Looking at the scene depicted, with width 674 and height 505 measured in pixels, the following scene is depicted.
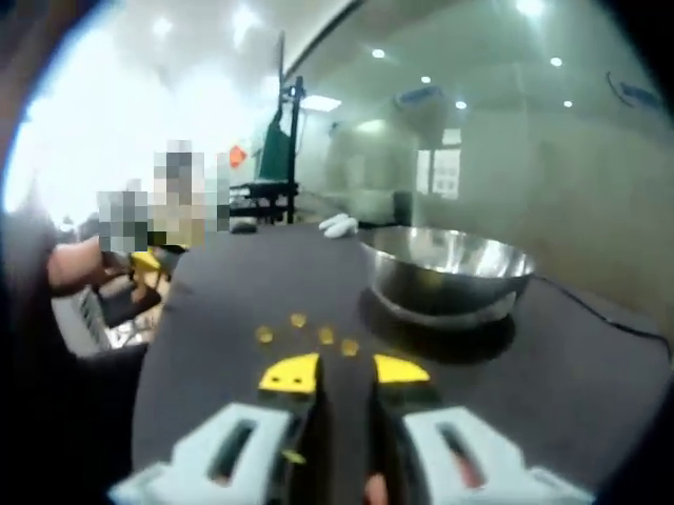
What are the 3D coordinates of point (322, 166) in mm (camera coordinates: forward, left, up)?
(1364, 155, 574)

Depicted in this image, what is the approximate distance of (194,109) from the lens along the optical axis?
6.635ft

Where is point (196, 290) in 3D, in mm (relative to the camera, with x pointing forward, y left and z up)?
(271, 223, -54)

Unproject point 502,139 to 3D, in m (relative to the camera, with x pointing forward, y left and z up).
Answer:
(0.426, -0.422, 0.311)

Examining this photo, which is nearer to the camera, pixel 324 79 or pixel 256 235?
pixel 256 235

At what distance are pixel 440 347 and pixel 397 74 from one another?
0.985 meters

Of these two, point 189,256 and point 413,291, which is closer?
point 413,291

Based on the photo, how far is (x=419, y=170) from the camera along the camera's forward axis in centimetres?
72.1

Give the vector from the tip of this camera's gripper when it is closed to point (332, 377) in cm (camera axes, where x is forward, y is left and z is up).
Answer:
(2.9, 2.3, -4.2)

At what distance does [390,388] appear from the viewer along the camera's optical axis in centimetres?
7.6

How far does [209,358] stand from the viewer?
6.08 inches

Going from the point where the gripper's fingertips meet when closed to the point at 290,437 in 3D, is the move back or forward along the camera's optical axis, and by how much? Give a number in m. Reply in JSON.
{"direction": "back", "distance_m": 0.083}

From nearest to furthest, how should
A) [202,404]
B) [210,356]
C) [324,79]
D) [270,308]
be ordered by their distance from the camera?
[202,404] → [210,356] → [270,308] → [324,79]

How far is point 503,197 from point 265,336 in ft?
2.027

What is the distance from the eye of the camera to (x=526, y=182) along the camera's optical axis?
401 millimetres

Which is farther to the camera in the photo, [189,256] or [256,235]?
[256,235]

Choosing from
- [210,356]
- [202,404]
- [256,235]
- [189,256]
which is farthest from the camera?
[256,235]

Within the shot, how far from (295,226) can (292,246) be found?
29.7 centimetres

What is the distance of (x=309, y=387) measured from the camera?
0.232ft

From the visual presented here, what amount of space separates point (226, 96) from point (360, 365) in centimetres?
340.5

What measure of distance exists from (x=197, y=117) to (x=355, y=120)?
2652mm

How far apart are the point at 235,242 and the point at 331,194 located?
862 mm

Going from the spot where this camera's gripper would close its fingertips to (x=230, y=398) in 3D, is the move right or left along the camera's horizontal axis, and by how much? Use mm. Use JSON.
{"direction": "left", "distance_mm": 97}

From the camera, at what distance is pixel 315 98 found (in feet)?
4.460

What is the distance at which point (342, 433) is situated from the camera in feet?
0.346

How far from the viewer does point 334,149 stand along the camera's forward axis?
3.990ft

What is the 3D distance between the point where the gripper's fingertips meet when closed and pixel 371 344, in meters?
0.078
